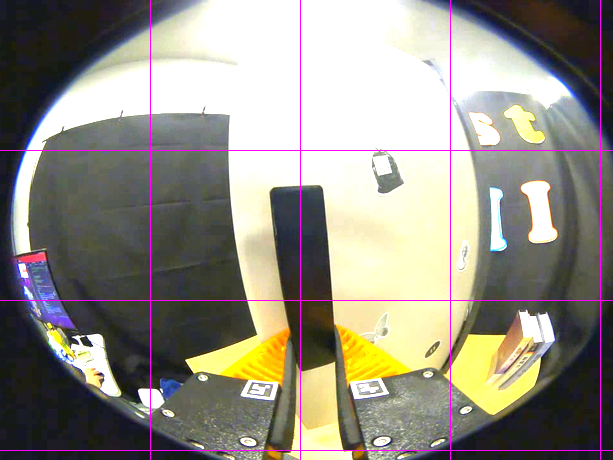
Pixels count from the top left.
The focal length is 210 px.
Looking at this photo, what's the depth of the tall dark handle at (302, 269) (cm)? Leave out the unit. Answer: 11.4
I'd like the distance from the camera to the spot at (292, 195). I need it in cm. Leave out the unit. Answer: 11.0
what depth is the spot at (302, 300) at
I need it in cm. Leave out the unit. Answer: 11.5
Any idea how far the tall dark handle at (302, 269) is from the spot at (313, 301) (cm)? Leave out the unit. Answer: 2.5
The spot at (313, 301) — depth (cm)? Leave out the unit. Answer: 11.7
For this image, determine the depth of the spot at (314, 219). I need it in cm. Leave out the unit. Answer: 11.3
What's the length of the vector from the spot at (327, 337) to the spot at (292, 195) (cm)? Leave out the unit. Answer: 10.6
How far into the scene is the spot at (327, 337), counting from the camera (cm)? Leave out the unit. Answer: 12.1
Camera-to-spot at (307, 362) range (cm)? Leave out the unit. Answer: 11.9
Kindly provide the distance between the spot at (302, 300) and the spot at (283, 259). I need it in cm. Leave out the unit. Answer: 3.1
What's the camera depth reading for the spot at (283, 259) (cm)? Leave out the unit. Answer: 11.1
